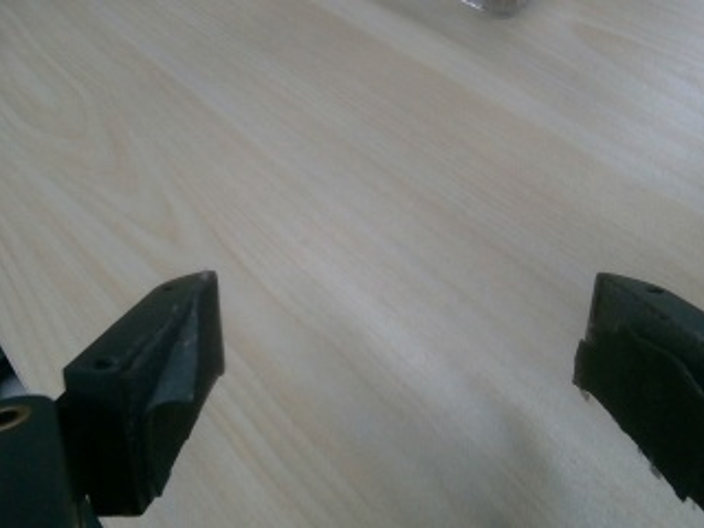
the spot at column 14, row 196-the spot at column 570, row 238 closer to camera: the spot at column 570, row 238
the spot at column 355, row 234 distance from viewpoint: 16.6 cm
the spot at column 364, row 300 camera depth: 15.3 cm
